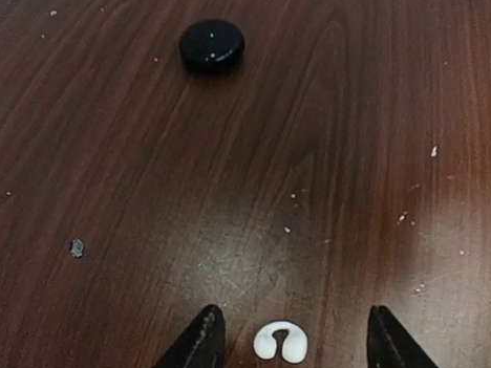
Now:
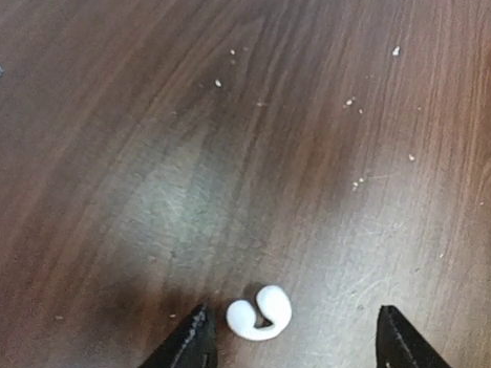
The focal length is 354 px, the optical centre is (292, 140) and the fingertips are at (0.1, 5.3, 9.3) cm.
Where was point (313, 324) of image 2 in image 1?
out of view
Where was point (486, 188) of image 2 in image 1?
out of view
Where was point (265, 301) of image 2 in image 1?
out of view
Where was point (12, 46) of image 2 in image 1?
[86, 220]
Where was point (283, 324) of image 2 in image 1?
out of view
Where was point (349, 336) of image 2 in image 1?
out of view
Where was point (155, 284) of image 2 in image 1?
out of view
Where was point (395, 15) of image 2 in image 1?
[426, 111]
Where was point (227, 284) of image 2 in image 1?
out of view
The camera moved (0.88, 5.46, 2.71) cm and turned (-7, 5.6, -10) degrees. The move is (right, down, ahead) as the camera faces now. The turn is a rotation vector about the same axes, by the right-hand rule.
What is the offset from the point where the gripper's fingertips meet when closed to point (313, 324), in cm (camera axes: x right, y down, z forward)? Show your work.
In image 1: out of view, so can't triangulate
Depth by eye ≈ 15.2 cm
Right of the camera ≈ 1.0 cm
Down from the camera ≈ 8.7 cm
From the fingertips = (right, down, depth) - fingertips = (1.0, 8.7, 15.2) - (0.1, 5.3, 9.3) = (0.9, 3.4, 5.9) cm
If I closed now, would that point be between the fingertips? no
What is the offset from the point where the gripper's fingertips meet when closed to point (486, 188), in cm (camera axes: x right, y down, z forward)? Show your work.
In image 1: out of view, so can't triangulate
Depth by eye ≈ 21.4 cm
Right of the camera ≈ 13.1 cm
Down from the camera ≈ 3.2 cm
From the fingertips = (right, down, depth) - fingertips = (13.1, 3.2, 21.4) - (0.1, 5.3, 9.3) = (13.0, -2.1, 12.1) cm
If I closed now, would that point be between the fingertips? no
